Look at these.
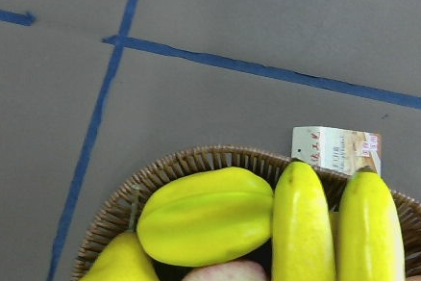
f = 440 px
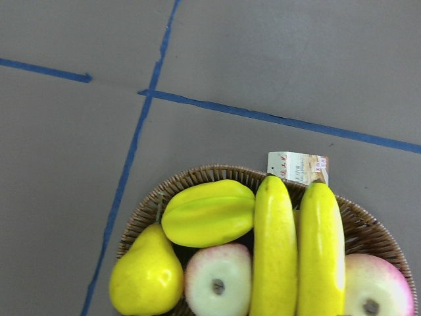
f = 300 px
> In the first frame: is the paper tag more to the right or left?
right
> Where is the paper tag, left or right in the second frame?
right
